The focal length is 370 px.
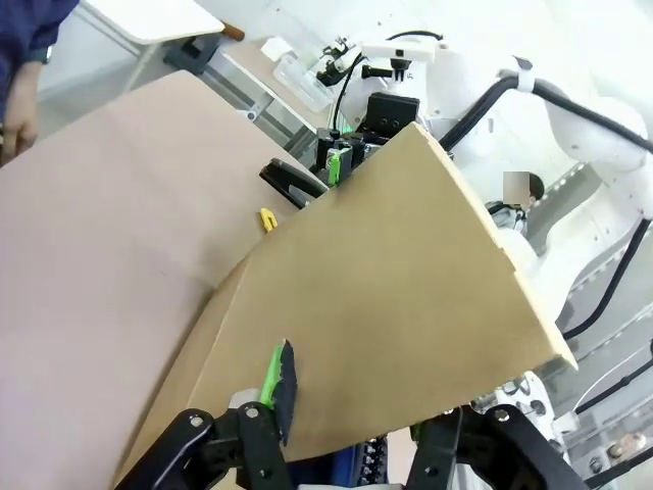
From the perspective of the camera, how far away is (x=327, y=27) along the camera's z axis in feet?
8.331

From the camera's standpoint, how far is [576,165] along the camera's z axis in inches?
121.76

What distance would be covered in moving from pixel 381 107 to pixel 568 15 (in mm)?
3003

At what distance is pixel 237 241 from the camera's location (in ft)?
1.507

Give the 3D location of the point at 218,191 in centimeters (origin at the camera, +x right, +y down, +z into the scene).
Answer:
(-15.0, -8.3, 49.4)

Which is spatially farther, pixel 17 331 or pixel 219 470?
pixel 17 331

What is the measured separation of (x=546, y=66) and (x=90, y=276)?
355.0cm

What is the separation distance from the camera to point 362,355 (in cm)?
14.1

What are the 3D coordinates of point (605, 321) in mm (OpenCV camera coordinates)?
(2132, 537, 2224)

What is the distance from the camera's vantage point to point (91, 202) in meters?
0.320

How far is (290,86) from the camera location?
156.8 cm

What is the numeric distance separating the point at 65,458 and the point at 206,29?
3.431 feet

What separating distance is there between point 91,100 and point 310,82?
1.197m

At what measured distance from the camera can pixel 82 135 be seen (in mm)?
355

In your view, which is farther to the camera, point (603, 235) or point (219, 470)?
point (603, 235)

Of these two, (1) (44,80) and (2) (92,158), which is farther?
(1) (44,80)

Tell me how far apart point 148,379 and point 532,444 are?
0.917 ft

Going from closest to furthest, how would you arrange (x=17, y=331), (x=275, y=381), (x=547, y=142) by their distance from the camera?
(x=275, y=381) → (x=17, y=331) → (x=547, y=142)

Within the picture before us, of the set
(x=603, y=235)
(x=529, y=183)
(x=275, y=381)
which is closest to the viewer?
(x=275, y=381)

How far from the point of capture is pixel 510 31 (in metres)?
2.430

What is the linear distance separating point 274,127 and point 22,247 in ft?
8.364

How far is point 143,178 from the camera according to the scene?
1.305ft

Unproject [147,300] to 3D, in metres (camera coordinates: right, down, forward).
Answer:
(-0.165, 0.046, 0.312)
